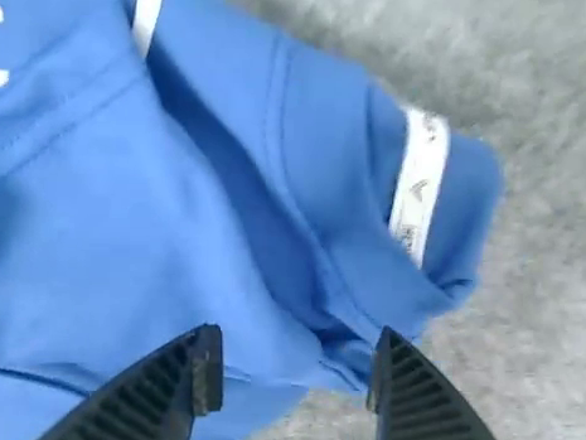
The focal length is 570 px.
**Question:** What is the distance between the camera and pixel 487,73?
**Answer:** About 6.3in from the camera.

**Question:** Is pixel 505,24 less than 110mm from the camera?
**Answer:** No.

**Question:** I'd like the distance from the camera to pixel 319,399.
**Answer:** Its depth is about 7.8in.

